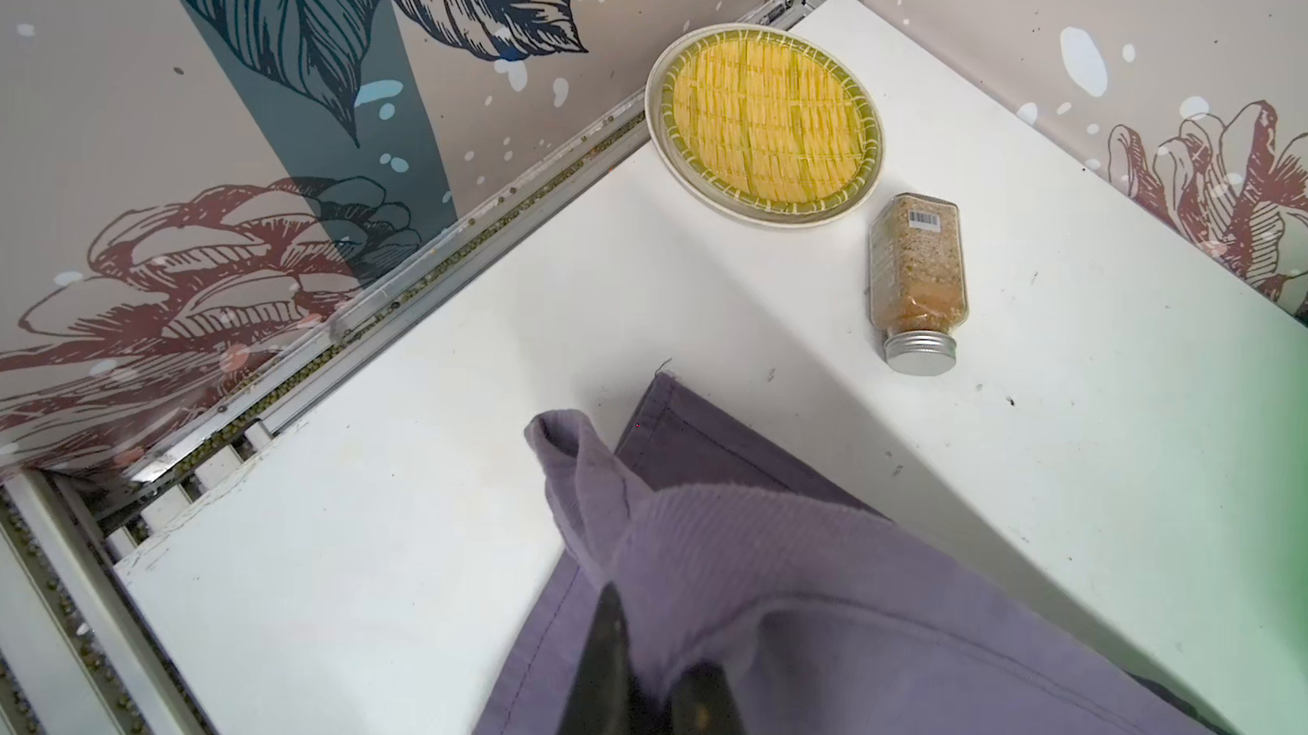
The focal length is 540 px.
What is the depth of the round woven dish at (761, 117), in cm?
42.7
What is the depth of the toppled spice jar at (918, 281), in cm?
35.9
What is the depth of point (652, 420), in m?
0.341
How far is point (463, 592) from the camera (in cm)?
29.1
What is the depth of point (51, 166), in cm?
21.1
